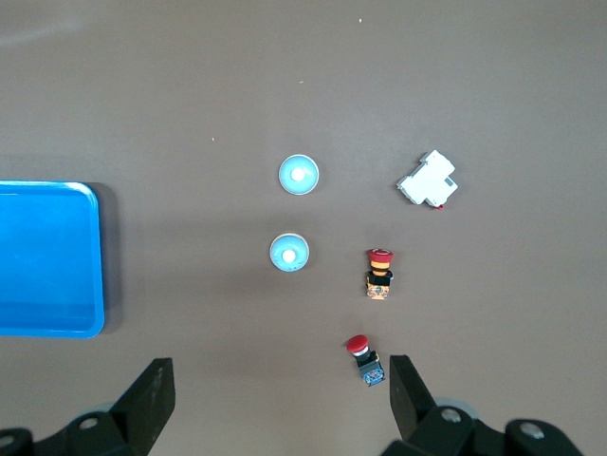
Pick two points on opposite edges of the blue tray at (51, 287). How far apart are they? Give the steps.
True span ~ 26.0 cm
Edge pixels: (52, 182), (52, 336)
Span in pixels = 336 - 182 = 154 px
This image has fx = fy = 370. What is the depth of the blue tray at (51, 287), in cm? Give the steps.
Distance from the camera = focal length * true span / span in pixels = 370 * 26.0 / 154 = 62.5 cm
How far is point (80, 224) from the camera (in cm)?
61.9
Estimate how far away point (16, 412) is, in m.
0.678
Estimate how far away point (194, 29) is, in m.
0.572
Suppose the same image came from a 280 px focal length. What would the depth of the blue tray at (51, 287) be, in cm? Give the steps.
Distance from the camera = focal length * true span / span in pixels = 280 * 26.0 / 154 = 47.3 cm
